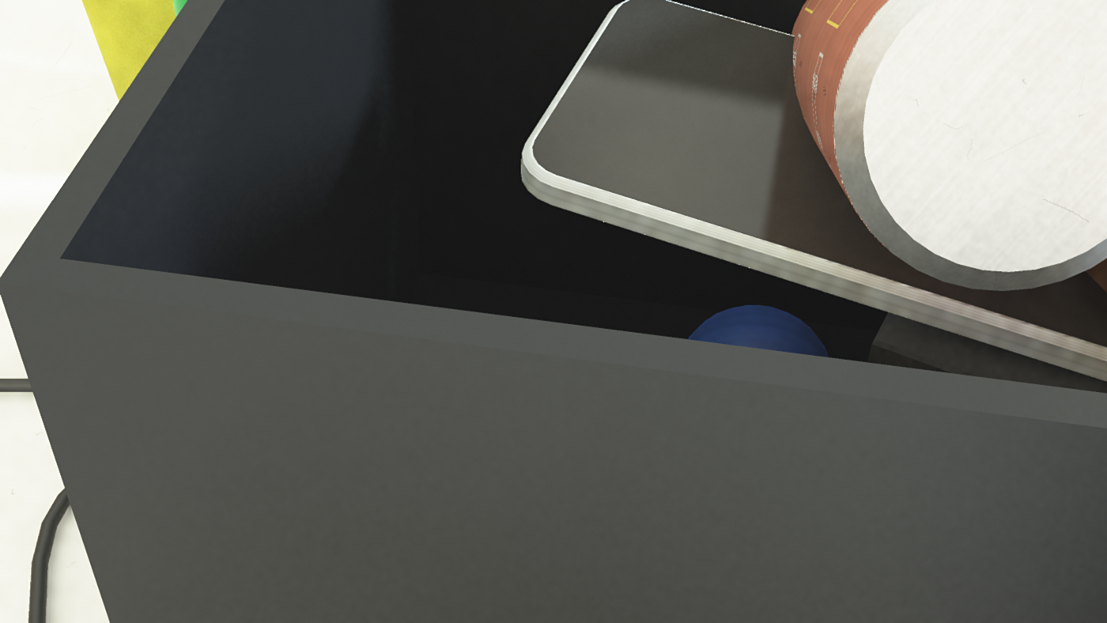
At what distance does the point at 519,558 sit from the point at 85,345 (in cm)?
6.8

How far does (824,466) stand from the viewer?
179 mm

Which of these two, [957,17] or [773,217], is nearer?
[957,17]

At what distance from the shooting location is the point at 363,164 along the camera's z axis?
342mm

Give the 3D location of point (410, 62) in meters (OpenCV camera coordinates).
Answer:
(-0.039, -0.069, 0.380)

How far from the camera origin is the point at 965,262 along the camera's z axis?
21.2 centimetres

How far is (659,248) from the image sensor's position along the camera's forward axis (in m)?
0.41

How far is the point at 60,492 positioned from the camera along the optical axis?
365 mm

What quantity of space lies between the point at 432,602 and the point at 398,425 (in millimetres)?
40

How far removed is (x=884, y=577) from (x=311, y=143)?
0.16m

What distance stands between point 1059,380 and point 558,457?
4.98 inches

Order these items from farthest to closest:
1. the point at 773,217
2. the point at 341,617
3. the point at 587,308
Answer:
the point at 587,308 → the point at 773,217 → the point at 341,617

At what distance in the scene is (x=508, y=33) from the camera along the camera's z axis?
1.210 ft

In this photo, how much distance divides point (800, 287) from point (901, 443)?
24.3 centimetres

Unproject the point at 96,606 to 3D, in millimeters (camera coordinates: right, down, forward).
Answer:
(-114, 74, 343)

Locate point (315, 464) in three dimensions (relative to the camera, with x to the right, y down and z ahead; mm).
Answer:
(-34, 22, 195)

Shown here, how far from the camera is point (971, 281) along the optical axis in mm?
215

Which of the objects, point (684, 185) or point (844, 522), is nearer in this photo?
point (844, 522)

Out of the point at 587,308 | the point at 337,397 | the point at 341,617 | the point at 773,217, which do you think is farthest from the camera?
the point at 587,308

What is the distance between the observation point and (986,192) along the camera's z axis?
0.686 ft

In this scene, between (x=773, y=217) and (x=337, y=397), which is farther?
(x=773, y=217)

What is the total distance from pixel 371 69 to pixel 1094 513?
0.21m

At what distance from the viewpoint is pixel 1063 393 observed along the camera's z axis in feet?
0.56
